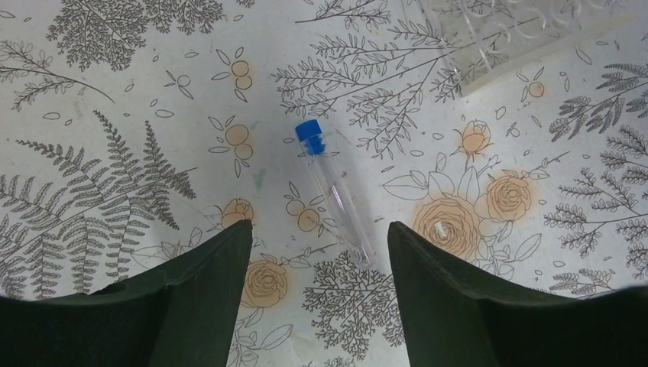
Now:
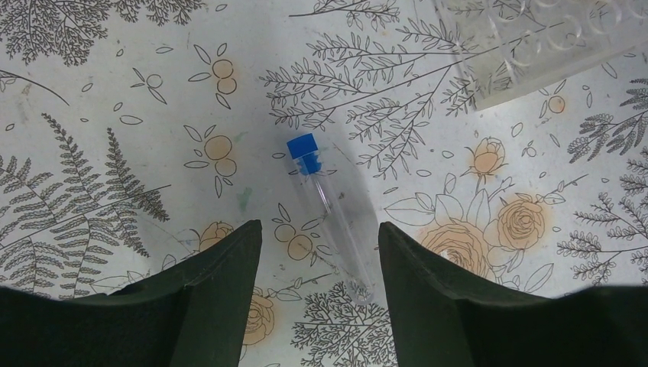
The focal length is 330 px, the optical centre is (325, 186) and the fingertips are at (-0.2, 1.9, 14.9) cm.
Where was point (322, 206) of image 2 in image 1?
[327, 184]
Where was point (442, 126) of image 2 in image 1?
[432, 111]
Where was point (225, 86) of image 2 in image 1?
[242, 83]
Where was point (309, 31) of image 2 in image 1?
[312, 34]
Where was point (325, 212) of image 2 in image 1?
[330, 189]
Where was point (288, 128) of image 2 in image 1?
[296, 117]
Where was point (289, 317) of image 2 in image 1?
[300, 283]
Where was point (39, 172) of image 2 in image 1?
[90, 159]
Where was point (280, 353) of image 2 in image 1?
[293, 315]
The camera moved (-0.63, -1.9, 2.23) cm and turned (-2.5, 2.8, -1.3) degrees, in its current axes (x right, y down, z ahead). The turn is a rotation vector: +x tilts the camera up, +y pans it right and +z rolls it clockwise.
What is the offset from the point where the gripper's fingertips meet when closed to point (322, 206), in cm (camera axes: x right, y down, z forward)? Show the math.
Match in image 1: (327, 184)
Lens distortion: small
Without the rotation = (327, 184) rotated by (2.5, -2.8, 1.3) degrees = (311, 169)
Disparity in y = 169 - 206 = -37 px
Pixels from centre = 169 - 186 = -17 px
Depth = (focal length * move down - pixels from centre * move ahead) / disparity = (330 * (-1.9) - (-17) * 2.23) / (-37) = (-627 - (-37.91)) / (-37) = -589.09 / (-37) = 15.9 cm
Right of the camera = (x - centre x) * depth / focal length = (322 - 325) * 15.9 / 330 = -0.1 cm
Down from the camera = (y - centre y) * depth / focal length = (206 - 186) * 15.9 / 330 = 1.0 cm
From the fingertips = (right, down, depth) - fingertips = (-0.1, 1.0, 15.9) - (-0.2, 1.9, 14.9) = (0.1, -0.9, 1.0) cm
Between the fingers? maybe
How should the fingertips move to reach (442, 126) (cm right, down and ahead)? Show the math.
Match in image 1: (432, 111)
Lens distortion: small
Without the rotation = (432, 111) rotated by (2.5, -2.8, 1.3) degrees = (417, 99)
Disparity in y = 99 - 126 = -27 px
Pixels from centre = 99 - 186 = -87 px
Depth = (focal length * move down - pixels from centre * move ahead) / disparity = (330 * (-1.9) - (-87) * 2.23) / (-27) = (-627 - (-194.01)) / (-27) = -432.99 / (-27) = 16.0 cm
Right of the camera = (x - centre x) * depth / focal length = (442 - 325) * 16.0 / 330 = 5.7 cm
Down from the camera = (y - centre y) * depth / focal length = (126 - 186) * 16.0 / 330 = -2.9 cm
From the fingertips = (right, down, depth) - fingertips = (5.7, -2.9, 16.0) - (-0.2, 1.9, 14.9) = (5.9, -4.8, 1.1) cm
Between the fingers? no
